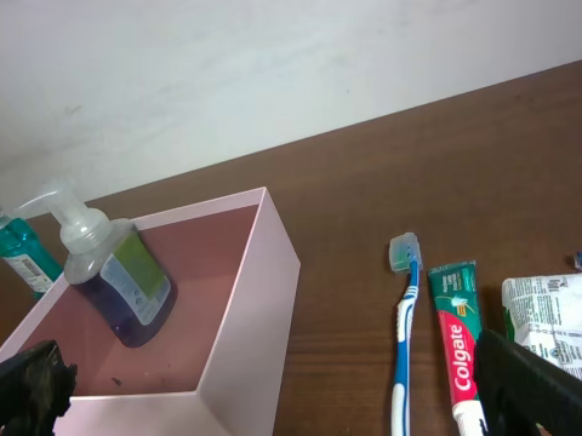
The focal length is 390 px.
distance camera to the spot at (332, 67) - 56.7 centimetres.
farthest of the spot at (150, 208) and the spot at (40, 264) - The spot at (150, 208).
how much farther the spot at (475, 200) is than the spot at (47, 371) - 30.3 centimetres.
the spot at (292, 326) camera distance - 32.6 centimetres.
